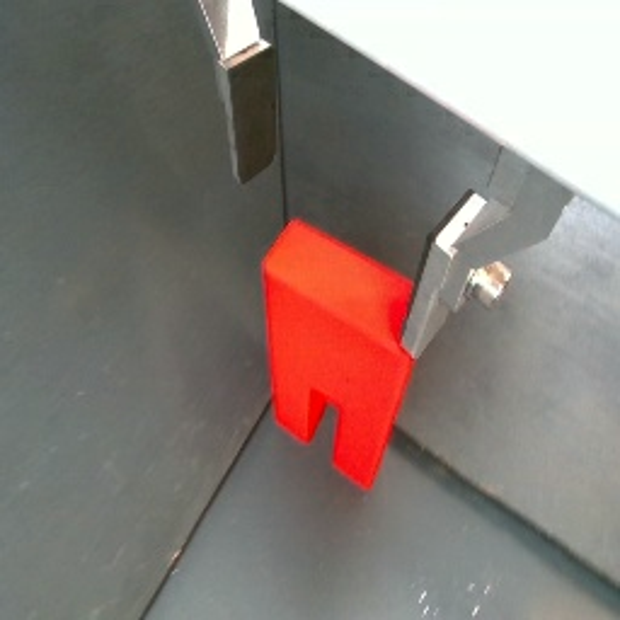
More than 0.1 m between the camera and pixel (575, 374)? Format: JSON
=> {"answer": true}
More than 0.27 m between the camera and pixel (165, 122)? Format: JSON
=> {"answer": false}
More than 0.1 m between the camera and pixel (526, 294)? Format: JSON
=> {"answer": true}
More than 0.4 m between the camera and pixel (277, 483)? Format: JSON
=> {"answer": false}
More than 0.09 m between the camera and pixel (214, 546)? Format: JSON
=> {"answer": true}
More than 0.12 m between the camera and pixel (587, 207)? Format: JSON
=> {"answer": true}
